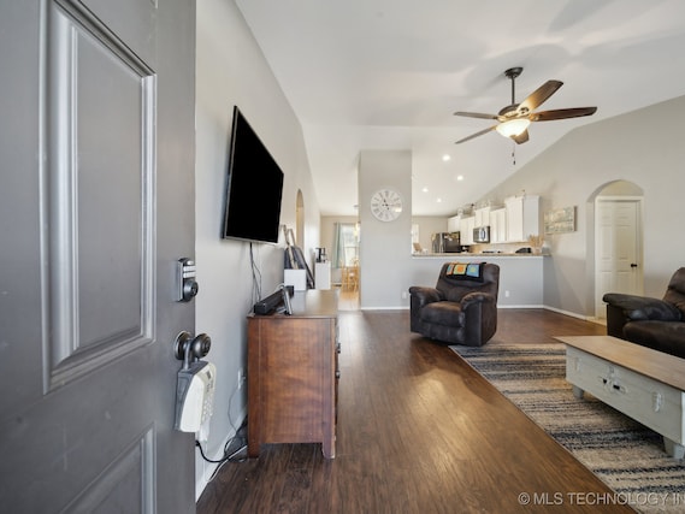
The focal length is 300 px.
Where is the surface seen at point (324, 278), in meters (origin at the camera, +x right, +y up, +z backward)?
(-0.29, -0.36, -5.13)

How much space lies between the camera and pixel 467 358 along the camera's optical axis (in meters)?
3.01

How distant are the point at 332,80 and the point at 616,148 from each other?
4.11 metres

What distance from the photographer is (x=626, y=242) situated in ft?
15.5

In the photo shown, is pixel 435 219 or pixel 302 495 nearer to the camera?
pixel 302 495

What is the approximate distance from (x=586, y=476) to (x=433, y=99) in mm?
3473

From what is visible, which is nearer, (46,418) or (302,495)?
(46,418)

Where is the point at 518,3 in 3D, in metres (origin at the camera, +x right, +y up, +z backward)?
(1.21, 1.74, -2.05)

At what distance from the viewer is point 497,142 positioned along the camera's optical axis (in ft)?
17.4

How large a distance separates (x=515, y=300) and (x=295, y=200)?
4.45 meters

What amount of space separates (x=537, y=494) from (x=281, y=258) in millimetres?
2508

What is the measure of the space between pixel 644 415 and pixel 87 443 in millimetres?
2463

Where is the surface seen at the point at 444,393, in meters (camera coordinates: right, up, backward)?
(0.79, -1.04, -2.31)

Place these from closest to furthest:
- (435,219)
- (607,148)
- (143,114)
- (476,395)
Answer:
(143,114)
(476,395)
(607,148)
(435,219)

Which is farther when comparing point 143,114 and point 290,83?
point 290,83

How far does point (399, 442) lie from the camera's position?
68.6 inches

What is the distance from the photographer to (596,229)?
182 inches

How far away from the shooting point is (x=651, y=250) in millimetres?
3725

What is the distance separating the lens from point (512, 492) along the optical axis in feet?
4.52

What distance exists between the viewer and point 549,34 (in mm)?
2394

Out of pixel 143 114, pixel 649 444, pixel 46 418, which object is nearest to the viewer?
pixel 46 418

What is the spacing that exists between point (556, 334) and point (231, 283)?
4032 mm

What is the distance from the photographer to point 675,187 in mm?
3493
